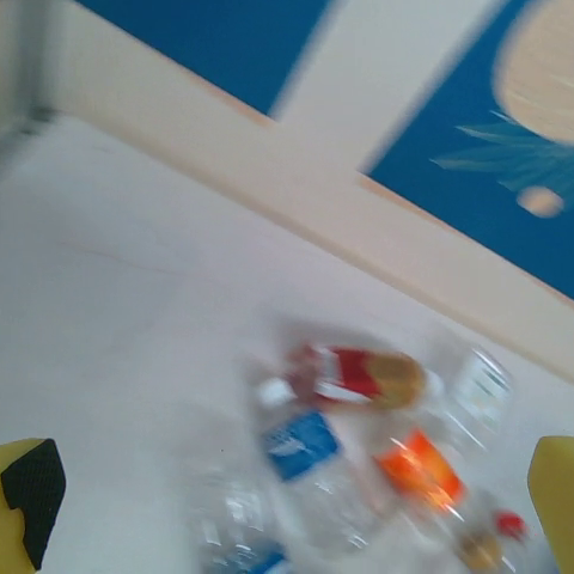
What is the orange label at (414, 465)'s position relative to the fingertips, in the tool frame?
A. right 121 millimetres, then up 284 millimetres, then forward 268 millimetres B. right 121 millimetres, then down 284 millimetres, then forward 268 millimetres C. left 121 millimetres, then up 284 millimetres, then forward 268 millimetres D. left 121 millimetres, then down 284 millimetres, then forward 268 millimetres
B. right 121 millimetres, then down 284 millimetres, then forward 268 millimetres
